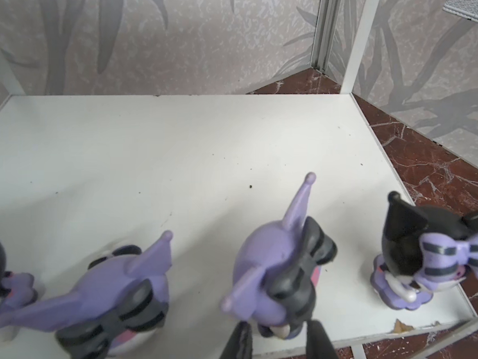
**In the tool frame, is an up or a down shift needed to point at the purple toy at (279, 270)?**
up

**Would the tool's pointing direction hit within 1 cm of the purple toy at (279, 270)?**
no

